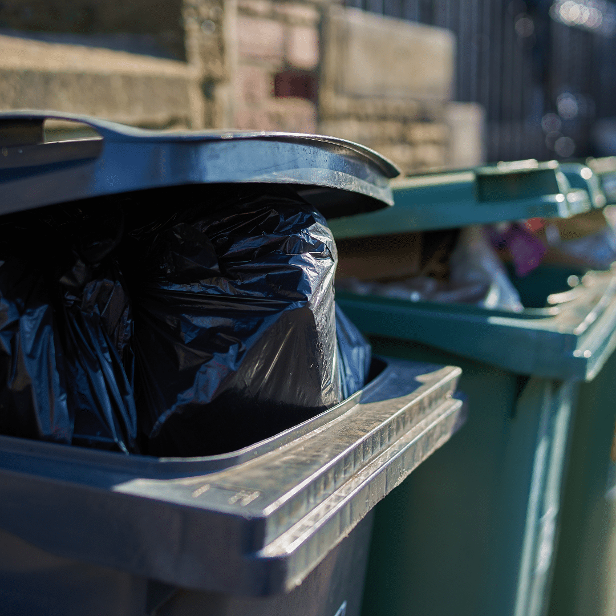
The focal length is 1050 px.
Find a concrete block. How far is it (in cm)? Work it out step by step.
Location: (385, 57)
Edge pixels: (324, 44), (452, 71)
Span in the image = √((452 − 324)² + (71 − 44)²) = 131 px
Real span ≈ 43.0 cm
Depth = focal length × real span / span in the image = 1050 × 43.0 / 131 = 344.7 cm
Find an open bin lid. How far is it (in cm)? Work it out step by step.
Location: (471, 199)
Edge pixels: (331, 223), (584, 190)
Span in the image = √((584 − 331)² + (223 − 190)²) = 255 px
Real span ≈ 47.6 cm
Depth = focal length × real span / span in the image = 1050 × 47.6 / 255 = 196.0 cm
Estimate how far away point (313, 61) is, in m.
3.095
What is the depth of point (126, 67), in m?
2.429
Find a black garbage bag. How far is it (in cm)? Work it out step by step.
Location: (231, 320)
Edge pixels: (207, 453), (257, 189)
Span in the image = √((257 − 207)² + (453 − 189)²) = 269 px
Real span ≈ 37.4 cm
Depth = focal length × real span / span in the image = 1050 × 37.4 / 269 = 146.0 cm
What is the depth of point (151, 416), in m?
1.439
